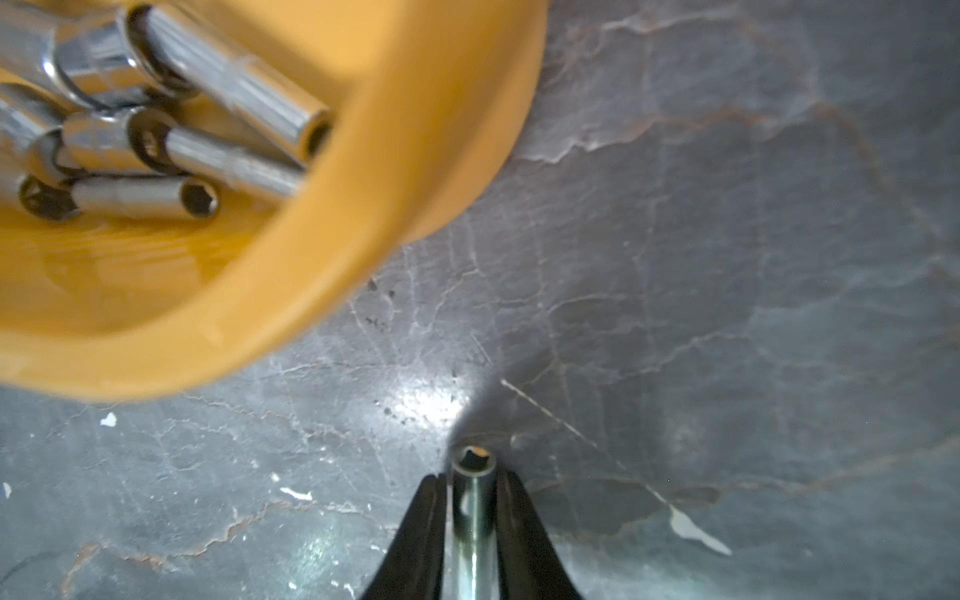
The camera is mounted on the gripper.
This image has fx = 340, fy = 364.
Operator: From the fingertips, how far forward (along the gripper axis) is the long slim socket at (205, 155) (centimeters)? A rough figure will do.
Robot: 3
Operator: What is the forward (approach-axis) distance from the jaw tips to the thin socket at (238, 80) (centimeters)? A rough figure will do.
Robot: 3
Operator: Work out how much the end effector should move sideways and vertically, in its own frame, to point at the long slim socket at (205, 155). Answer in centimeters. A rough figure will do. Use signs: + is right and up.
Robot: -7, 8
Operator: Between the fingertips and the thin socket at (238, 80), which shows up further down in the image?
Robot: the fingertips
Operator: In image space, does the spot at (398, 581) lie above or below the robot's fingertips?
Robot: below
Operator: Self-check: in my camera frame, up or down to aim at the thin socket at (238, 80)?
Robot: up
